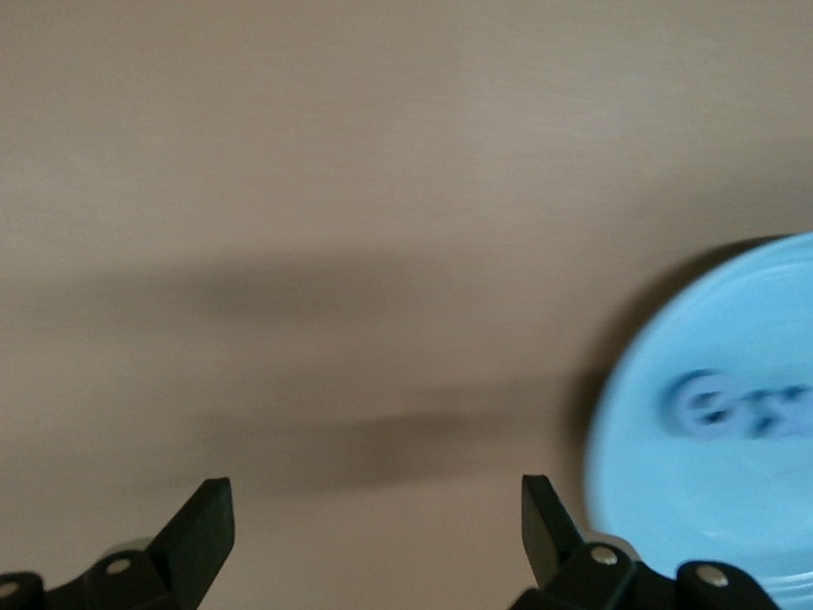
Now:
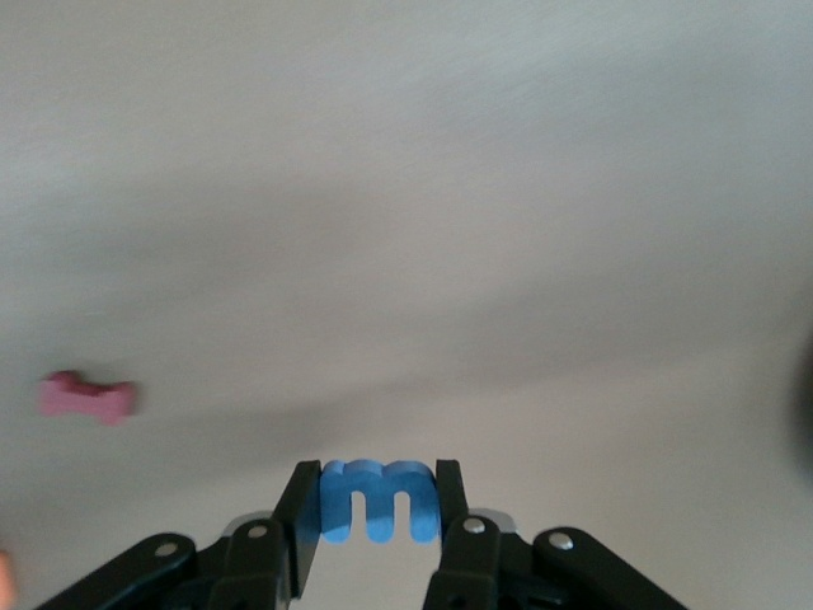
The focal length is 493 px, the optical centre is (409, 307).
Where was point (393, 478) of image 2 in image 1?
moved
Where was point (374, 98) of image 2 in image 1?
[69, 48]
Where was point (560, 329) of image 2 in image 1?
[266, 311]
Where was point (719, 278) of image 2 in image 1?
[452, 283]
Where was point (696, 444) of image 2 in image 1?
[440, 477]
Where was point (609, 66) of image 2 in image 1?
[307, 40]
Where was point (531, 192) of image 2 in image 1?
[229, 159]
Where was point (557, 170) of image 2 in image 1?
[255, 140]
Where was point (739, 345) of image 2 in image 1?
[485, 365]
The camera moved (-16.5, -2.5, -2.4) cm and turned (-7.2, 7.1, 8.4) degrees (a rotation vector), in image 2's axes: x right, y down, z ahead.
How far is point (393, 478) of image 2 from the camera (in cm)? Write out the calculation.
Match in image 1: it moved, so can't triangulate
Depth by eye ≈ 14.3 cm
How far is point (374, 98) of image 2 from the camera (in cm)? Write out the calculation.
Match in image 1: (69, 48)
Lens distortion: small
With the camera's turn undone = (69, 48) rotated by (7.2, -7.1, -8.4) degrees = (-111, -3)
Shift in x = -111 - 374 = -485 px
Pixels from centre = -111 - 409 = -520 px
Depth = (focal length × move right - pixels from centre × move ahead) / shift = (493 × (-16.5) - (-520) × (-2.4)) / (-485) = (-8134.5 - 1248) / (-485) = -9382.5 / (-485) = 19.3 cm
